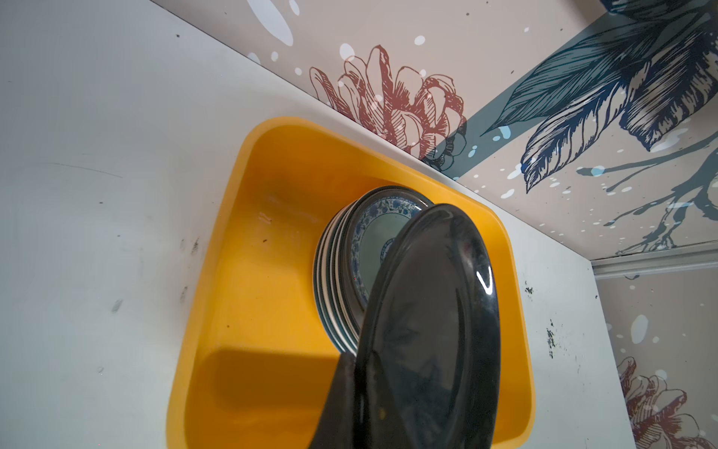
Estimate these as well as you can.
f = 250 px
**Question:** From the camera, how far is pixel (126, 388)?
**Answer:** 17.2 centimeters

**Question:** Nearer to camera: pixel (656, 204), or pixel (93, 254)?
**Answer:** Pixel (93, 254)

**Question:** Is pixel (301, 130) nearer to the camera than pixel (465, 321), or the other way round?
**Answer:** Pixel (465, 321)

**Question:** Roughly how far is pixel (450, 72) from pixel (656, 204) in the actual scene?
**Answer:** 50.2 centimeters

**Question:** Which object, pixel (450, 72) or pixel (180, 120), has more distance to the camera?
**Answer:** Pixel (450, 72)

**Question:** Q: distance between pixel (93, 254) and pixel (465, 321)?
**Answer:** 26.7 centimeters

